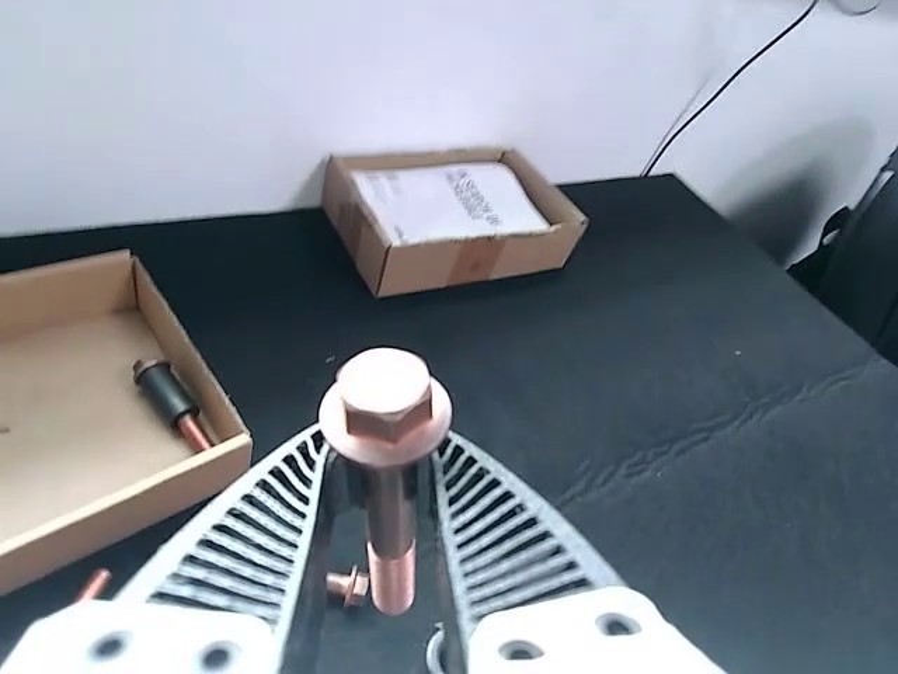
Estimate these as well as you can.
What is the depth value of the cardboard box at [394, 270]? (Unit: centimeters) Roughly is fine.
I'd say 46 cm.
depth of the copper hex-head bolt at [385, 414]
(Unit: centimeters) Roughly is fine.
Looks like 11 cm.
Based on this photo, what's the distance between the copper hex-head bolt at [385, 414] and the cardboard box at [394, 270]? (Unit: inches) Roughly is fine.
Approximately 14 in.
